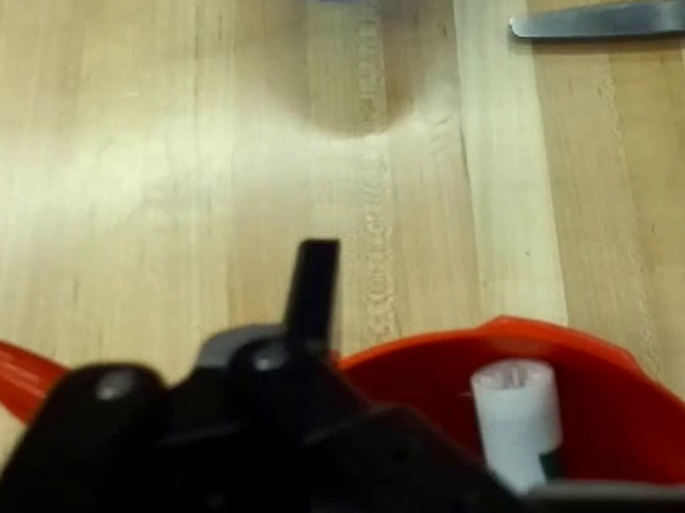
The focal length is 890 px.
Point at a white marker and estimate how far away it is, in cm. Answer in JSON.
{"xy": [513, 382], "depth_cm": 20.0}
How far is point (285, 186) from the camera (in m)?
0.303
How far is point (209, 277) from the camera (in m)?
0.291
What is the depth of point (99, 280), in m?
0.291
